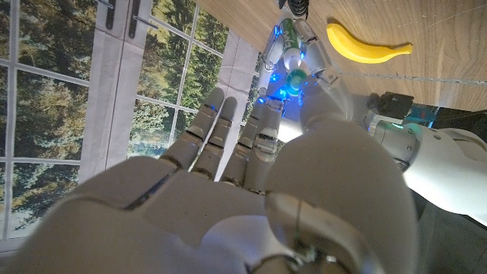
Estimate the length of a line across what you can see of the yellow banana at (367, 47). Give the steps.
True size ≈ 15.1 cm
Endpoints: (327, 35), (395, 56)
Size in the image = √((395 − 327)² + (56 − 35)²) = 71 px
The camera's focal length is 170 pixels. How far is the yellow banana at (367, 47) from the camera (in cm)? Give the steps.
Distance = focal length × true size ÷ size in the image = 170 × 15.1 ÷ 71 = 36.2 cm
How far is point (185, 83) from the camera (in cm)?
55.1
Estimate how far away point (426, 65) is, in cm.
37.5
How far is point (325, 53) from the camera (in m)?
0.176
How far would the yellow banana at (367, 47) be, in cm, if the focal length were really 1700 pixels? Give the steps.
Distance = focal length × true size ÷ size in the image = 1700 × 15.1 ÷ 71 = 361.5 cm
